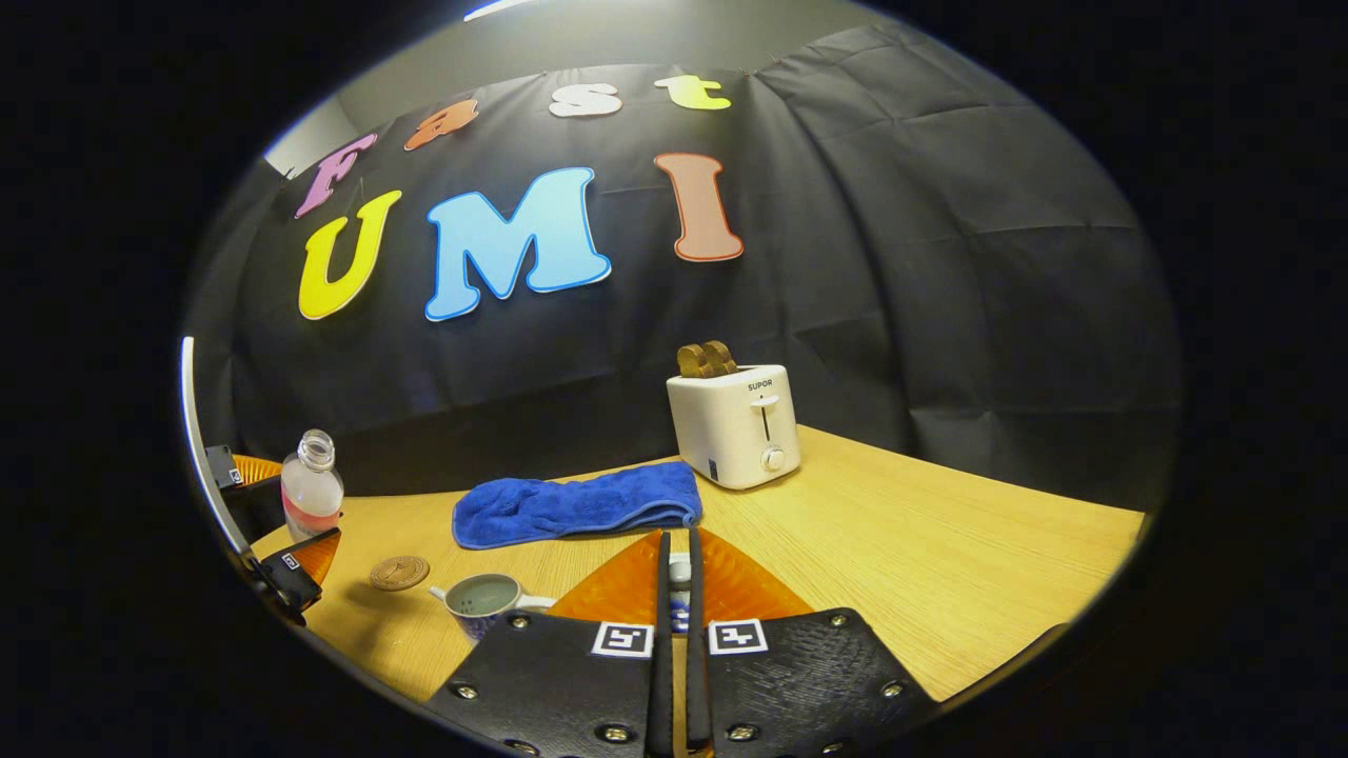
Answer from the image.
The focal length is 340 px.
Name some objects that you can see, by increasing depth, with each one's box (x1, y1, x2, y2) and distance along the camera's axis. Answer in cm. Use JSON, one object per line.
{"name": "blue towel", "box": [452, 461, 701, 550], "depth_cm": 38.9}
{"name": "white toaster", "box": [667, 365, 800, 490], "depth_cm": 40.3}
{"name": "blue letter M", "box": [425, 167, 611, 321], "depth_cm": 56.9}

